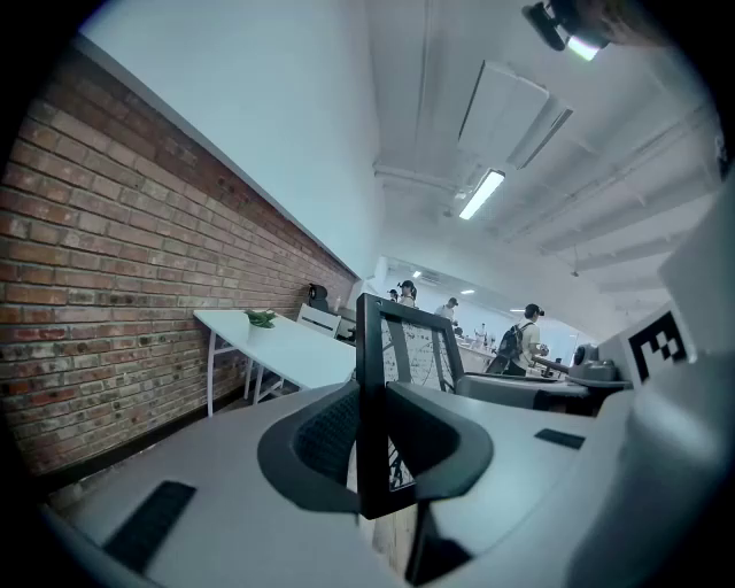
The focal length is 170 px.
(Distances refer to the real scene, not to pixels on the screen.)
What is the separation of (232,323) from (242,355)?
520 millimetres

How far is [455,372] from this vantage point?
147 mm

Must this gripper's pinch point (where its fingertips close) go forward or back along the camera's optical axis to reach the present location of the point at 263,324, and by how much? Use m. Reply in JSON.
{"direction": "forward", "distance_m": 0.499}

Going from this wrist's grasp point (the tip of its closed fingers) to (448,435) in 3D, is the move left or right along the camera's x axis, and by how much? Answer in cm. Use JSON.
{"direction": "right", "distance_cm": 2.4}

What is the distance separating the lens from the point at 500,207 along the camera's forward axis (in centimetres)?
243.8

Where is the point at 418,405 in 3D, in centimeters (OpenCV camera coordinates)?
(2.4, 5.5, 7.7)

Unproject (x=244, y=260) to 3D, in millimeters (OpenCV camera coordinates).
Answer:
(-756, -220, 904)

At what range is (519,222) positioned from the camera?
2537 millimetres

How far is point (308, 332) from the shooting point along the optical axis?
107.7 centimetres

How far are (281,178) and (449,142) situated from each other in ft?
6.67

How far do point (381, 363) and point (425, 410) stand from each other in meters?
0.05

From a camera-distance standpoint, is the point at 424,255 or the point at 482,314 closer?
the point at 424,255

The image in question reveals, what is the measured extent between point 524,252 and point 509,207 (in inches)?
59.66

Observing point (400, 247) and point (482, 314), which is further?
point (482, 314)

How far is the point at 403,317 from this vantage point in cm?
14.0

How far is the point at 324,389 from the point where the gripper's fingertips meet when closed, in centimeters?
3.8

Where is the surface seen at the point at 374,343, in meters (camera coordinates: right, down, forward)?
(0.004, 0.034, 0.121)

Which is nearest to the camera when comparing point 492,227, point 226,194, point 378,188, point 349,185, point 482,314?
point 226,194

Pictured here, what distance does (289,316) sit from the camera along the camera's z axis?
5.338 ft

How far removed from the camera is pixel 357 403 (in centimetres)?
10.0

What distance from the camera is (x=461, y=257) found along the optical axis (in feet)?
11.35

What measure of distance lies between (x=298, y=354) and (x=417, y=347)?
720mm

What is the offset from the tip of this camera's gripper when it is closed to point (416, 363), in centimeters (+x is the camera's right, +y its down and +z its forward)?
(3.0, 0.1, 2.4)

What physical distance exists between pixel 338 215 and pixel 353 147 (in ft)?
2.24

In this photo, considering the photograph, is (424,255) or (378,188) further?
(424,255)

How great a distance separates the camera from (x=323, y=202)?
1297mm

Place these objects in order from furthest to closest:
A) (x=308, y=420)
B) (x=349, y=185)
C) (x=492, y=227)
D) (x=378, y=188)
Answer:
(x=492, y=227) > (x=378, y=188) > (x=349, y=185) > (x=308, y=420)
